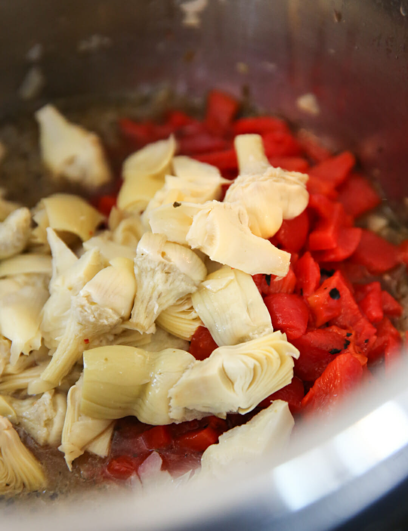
(1) Can u tell how long the pale yellow artichoke piece near (91,317) is
No need to be exact.
Solution: 2 inches
(2) Depth of the artichoke heart quarter near (234,378) from the viewer? No need to be exact.
Solution: 7 inches
(3) Am I right that the artichoke heart quarter near (234,378) is wider than 0.3 inches?
Solution: yes
